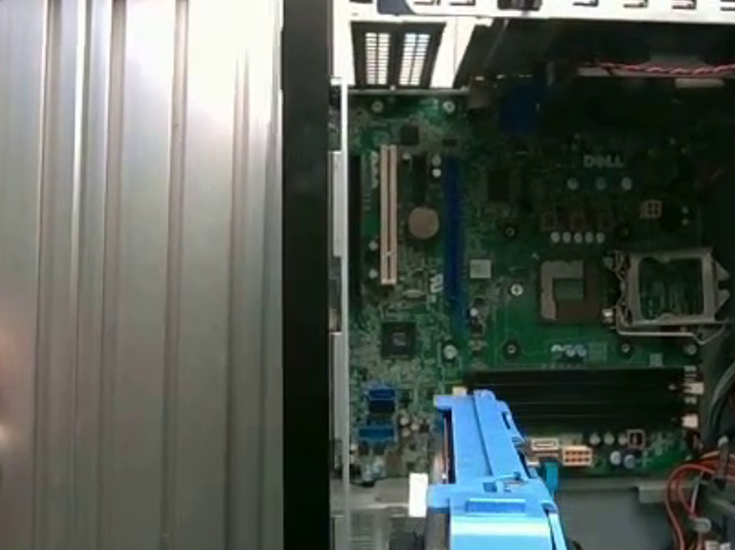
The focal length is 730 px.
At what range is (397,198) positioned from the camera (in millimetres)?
453

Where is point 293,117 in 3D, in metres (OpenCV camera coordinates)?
(-0.030, -0.065, 0.303)

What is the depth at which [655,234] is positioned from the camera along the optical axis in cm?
45.1

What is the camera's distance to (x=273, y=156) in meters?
0.48

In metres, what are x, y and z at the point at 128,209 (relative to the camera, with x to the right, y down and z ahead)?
(-0.151, -0.042, 0.477)

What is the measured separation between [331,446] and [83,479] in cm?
24.4

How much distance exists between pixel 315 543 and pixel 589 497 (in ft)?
0.78

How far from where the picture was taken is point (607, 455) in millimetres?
448

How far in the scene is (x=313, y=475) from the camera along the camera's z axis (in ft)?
0.97

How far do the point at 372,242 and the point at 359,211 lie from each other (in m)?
0.02

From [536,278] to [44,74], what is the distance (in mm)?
340

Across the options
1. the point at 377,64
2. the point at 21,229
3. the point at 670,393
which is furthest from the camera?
the point at 21,229

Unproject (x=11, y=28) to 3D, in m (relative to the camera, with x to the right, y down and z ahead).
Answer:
(-0.225, -0.157, 0.484)

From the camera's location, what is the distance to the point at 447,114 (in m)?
0.46

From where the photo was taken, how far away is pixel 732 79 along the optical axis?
1.130 feet

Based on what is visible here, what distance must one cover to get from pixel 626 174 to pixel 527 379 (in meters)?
0.15

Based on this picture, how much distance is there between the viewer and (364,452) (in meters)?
0.45

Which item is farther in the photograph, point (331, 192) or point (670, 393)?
point (670, 393)

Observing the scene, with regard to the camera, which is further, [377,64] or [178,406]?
[178,406]

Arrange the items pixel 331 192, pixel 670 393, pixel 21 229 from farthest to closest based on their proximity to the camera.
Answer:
pixel 21 229 → pixel 670 393 → pixel 331 192

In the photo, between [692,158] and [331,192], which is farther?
[692,158]

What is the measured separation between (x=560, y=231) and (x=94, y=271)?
29.7 cm

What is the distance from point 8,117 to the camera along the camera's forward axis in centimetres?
48.1
